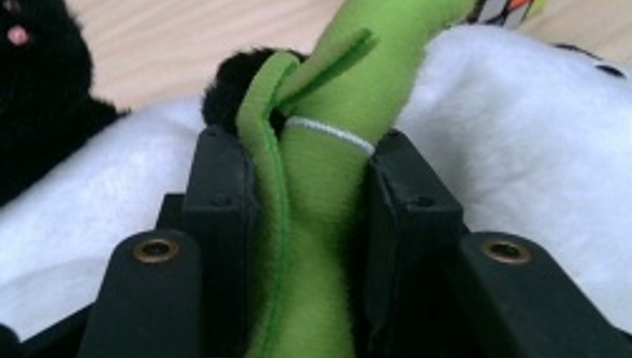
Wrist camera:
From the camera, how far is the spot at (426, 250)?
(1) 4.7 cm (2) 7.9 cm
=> 2
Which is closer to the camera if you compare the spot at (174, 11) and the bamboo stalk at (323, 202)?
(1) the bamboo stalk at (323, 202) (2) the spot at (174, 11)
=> 1
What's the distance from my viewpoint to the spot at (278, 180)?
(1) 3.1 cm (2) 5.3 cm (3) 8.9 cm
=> 3
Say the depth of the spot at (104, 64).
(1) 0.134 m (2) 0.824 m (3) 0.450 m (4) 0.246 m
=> 4
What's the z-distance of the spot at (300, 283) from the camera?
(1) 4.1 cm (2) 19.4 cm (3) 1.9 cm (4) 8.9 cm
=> 4
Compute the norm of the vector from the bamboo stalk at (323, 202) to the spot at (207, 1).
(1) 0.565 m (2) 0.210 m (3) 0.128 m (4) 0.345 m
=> 2
